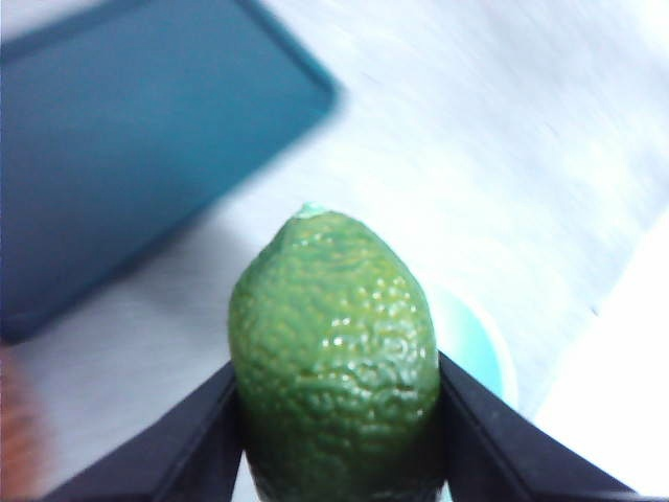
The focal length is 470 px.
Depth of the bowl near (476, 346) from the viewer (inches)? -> 10.6 inches
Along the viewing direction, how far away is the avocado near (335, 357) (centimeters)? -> 8.4 centimeters
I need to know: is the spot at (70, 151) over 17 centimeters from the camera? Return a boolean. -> true
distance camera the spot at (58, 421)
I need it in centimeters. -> 23.8 centimeters
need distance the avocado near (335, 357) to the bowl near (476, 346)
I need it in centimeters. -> 20.3 centimeters
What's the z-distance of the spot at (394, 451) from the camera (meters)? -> 0.086 meters
